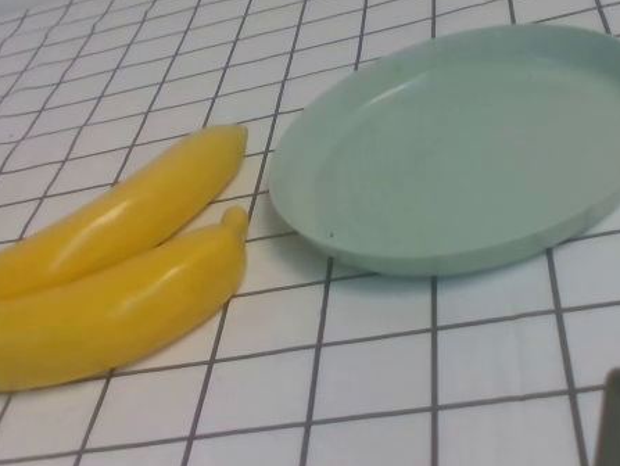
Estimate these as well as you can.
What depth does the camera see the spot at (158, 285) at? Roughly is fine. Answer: 36 cm
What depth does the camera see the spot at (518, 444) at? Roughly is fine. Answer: 28 cm
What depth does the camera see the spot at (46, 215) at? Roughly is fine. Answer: 50 cm
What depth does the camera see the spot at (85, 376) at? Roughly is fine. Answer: 37 cm
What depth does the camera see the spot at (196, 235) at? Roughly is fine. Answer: 38 cm
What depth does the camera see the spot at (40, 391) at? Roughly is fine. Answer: 38 cm
